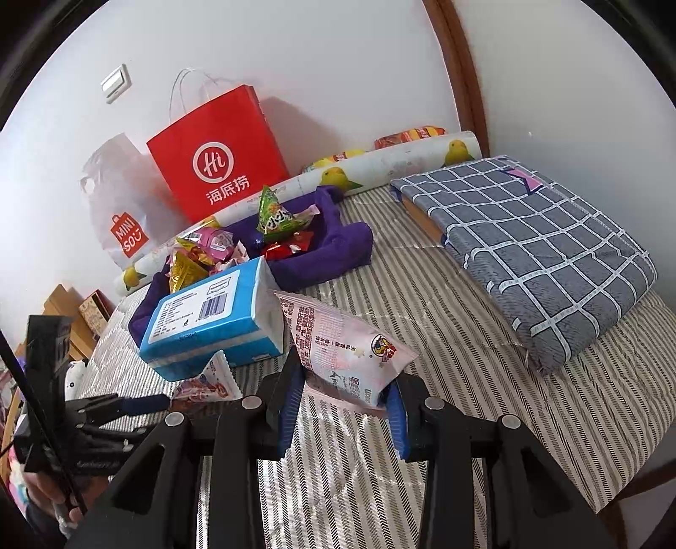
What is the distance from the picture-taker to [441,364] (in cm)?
17.8

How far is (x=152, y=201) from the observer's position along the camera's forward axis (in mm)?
419

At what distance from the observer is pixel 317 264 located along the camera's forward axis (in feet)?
0.897

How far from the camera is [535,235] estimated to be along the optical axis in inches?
8.17

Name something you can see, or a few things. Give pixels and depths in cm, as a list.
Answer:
- pink snack bag (342, 349): 9.1 cm
- purple cloth (338, 249): 26.9 cm

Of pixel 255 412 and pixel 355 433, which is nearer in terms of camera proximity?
pixel 255 412

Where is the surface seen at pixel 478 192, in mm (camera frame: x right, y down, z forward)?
(176, -125, 293)

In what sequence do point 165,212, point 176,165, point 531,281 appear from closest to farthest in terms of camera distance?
point 531,281, point 176,165, point 165,212

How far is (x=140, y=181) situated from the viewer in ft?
1.269

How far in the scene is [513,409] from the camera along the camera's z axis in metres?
0.133

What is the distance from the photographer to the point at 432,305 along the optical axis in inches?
8.79

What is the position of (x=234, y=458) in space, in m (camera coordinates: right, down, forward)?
(-0.028, 0.044, 0.052)

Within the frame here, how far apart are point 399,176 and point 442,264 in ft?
0.842

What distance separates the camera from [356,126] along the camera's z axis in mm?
523

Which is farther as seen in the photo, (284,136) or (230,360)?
(284,136)

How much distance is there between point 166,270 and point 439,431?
49.8 cm

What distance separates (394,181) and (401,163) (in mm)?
101

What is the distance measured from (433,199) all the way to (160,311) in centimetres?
34.2
